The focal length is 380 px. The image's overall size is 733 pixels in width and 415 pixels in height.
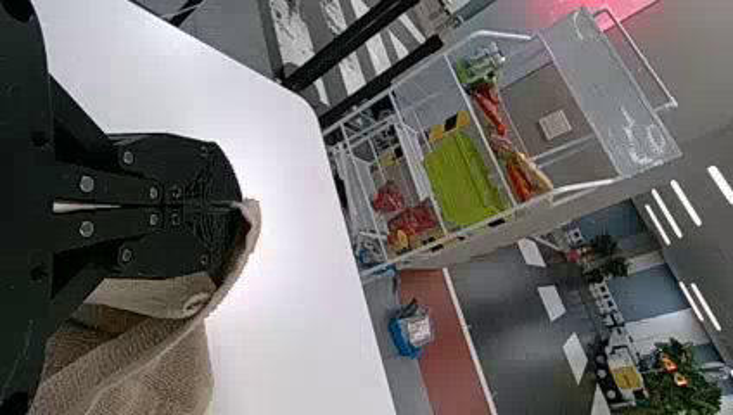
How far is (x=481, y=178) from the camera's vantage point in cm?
139.9

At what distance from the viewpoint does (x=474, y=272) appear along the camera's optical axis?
12.209ft

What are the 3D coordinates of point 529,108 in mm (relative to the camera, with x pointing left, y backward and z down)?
(-884, -2019, -530)

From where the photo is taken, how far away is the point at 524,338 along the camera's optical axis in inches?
166.61

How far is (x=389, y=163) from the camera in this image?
244.4 cm

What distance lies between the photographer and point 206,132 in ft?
1.403

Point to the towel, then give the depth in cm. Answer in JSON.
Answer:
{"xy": [159, 372], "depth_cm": 25.4}

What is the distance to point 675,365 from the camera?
7581 mm

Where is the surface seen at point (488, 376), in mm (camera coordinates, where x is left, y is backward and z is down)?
(-951, -2911, 1332)

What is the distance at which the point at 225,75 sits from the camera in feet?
1.624

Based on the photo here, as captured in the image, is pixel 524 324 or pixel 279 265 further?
pixel 524 324

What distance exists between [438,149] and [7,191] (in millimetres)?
1496

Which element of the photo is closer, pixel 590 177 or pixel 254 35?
pixel 590 177

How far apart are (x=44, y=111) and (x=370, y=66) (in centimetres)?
374.1

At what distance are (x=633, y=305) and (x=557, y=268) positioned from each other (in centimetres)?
406.8

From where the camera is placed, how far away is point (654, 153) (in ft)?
4.296

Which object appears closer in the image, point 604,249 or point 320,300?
point 320,300

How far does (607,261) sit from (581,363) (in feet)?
20.997
